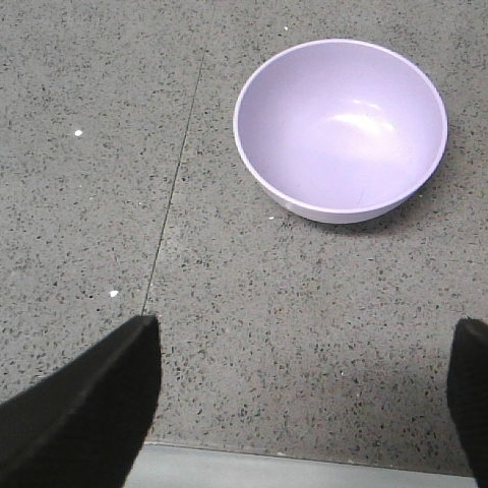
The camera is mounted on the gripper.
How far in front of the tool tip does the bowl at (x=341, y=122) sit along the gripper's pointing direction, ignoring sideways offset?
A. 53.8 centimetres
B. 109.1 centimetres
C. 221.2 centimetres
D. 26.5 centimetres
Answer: D.
